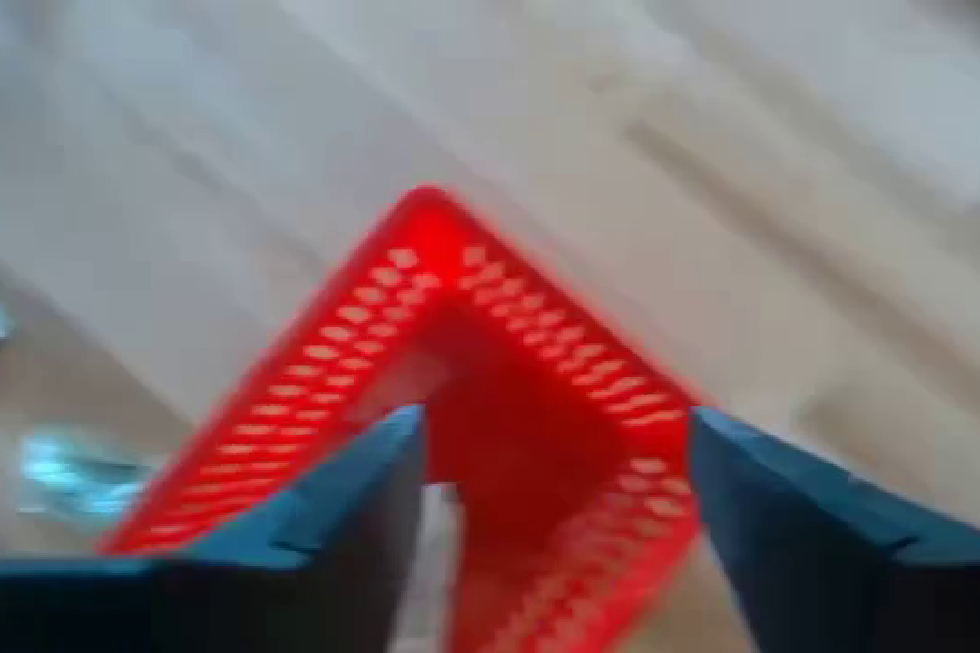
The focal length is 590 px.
Prompt: How far forward must the end effector still travel before its fingertips draw even with the basket seen at (518, 363)? [centimeters]
Response: ~9.1 centimeters

